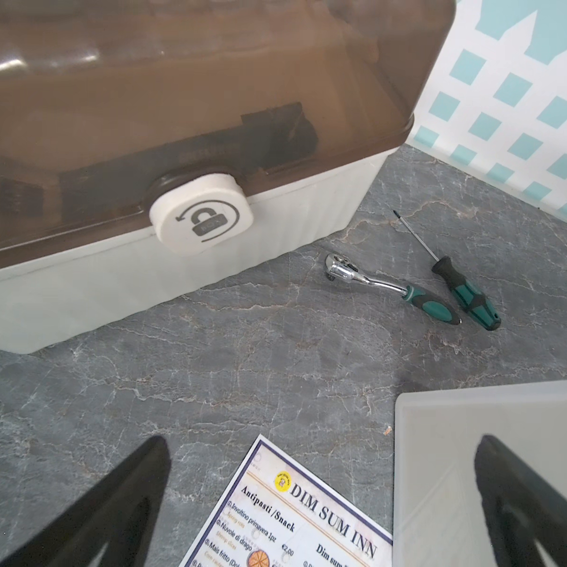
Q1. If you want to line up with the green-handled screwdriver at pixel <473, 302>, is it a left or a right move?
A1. right

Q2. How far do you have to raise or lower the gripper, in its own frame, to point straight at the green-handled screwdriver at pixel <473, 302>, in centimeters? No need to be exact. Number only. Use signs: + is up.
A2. -9

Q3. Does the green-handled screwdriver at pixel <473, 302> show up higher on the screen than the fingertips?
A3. yes

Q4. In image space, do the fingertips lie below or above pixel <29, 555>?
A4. above

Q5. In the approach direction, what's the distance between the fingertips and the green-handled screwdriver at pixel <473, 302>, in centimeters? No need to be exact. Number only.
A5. 22

